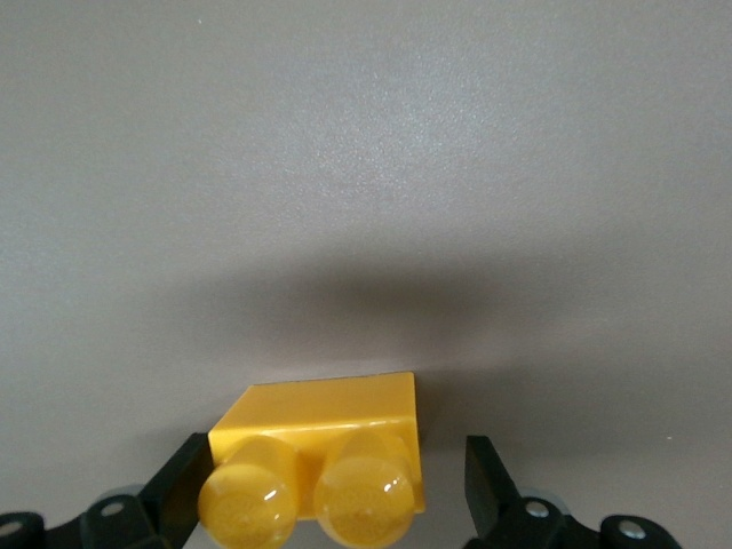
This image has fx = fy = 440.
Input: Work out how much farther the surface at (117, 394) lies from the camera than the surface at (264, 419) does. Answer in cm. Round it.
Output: about 3 cm
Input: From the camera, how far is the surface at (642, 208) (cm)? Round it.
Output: about 15 cm
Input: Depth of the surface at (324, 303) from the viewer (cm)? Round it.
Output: about 16 cm
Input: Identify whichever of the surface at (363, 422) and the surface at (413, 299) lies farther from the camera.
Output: the surface at (413, 299)
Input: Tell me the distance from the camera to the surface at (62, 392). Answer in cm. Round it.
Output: about 17 cm
